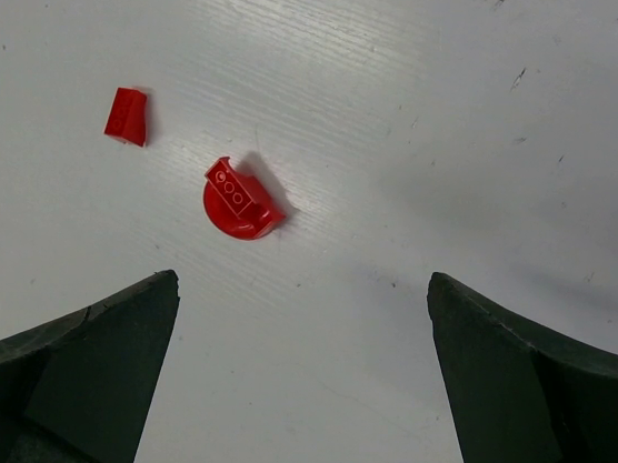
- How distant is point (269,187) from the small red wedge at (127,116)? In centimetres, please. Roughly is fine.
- Around 10 centimetres, point to point.
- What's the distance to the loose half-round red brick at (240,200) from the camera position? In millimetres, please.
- 249 millimetres, roughly.
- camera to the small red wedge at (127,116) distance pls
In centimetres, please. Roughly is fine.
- 27 centimetres from the camera.
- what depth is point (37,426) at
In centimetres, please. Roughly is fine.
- Estimated at 8 centimetres.
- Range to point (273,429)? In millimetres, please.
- Roughly 301 millimetres.
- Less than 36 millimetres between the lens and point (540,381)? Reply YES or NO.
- NO
